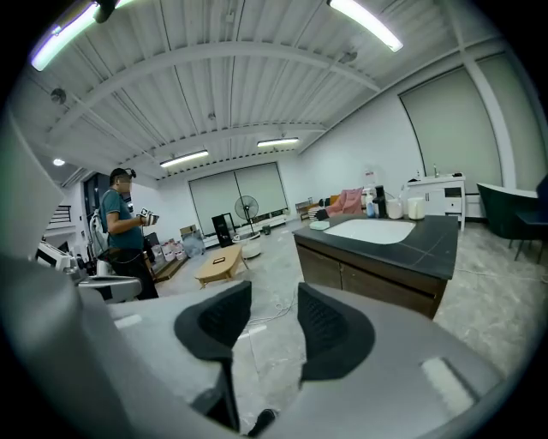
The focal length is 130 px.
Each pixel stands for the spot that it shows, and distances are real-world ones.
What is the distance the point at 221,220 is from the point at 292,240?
7.904ft

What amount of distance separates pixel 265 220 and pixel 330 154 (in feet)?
10.85

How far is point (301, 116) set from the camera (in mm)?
2735

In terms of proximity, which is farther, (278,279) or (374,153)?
(374,153)

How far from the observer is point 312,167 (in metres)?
4.71

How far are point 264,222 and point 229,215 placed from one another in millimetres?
1322

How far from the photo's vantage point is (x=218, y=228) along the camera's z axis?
400.0 centimetres

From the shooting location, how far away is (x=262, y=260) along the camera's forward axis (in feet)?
7.83

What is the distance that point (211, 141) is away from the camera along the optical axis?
249.8 cm

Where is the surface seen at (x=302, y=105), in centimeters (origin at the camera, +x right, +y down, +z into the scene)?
(60.4, -254.1, 231.5)

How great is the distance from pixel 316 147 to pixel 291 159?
127.6 centimetres

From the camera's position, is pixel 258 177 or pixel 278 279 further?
pixel 258 177

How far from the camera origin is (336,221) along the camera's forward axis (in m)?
0.84

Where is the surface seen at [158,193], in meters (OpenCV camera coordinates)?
(-4.255, -0.948, 3.715)

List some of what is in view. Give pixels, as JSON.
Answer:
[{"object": "person", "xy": [120, 231]}]

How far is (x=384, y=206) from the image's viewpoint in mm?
597

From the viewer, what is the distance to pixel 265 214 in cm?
514.1

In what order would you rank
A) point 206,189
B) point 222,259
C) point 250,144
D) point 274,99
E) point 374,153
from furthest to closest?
point 206,189 → point 250,144 → point 374,153 → point 274,99 → point 222,259
